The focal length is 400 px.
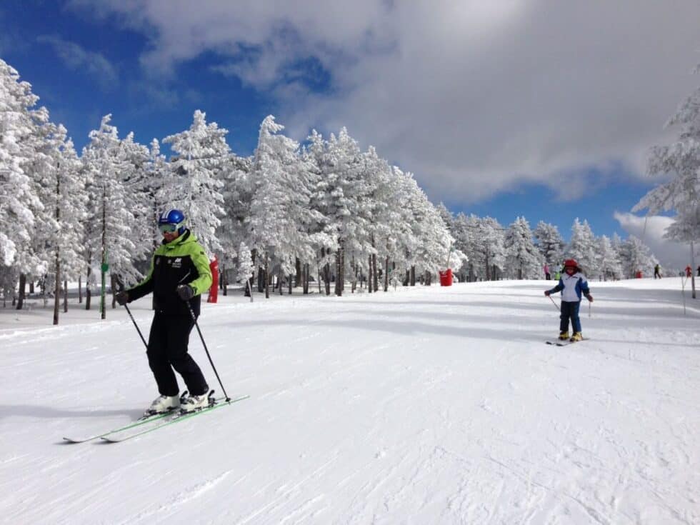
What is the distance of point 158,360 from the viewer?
4.47 metres

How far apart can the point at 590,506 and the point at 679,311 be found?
16006 mm

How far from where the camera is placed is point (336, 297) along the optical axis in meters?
25.4

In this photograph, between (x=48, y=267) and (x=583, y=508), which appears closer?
(x=583, y=508)

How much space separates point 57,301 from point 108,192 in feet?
26.5

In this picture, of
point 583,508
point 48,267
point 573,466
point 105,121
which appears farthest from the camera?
point 105,121

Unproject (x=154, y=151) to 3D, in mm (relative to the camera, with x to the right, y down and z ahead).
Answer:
(-17696, -10093, 36375)

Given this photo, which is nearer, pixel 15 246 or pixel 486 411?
pixel 486 411

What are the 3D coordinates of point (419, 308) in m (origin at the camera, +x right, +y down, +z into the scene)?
(2.87, 1.91, 16.55)

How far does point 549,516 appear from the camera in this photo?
2.46 m

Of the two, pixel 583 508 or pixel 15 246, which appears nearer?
pixel 583 508

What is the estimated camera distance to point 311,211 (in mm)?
31781

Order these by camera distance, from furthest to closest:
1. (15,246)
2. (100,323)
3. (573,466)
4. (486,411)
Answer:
1. (15,246)
2. (100,323)
3. (486,411)
4. (573,466)

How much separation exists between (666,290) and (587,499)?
32396 millimetres

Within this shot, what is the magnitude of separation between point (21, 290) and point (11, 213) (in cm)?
1374

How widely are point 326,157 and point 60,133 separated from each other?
1818 centimetres

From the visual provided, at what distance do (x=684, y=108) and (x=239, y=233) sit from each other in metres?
28.5

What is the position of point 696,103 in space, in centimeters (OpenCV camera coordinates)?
(1413, -647, 1639)

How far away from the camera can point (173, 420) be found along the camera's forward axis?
4375mm

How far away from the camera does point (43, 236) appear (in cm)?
2120

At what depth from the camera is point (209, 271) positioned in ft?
15.4

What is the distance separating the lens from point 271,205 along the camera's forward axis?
2969 centimetres

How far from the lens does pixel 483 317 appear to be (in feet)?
44.4
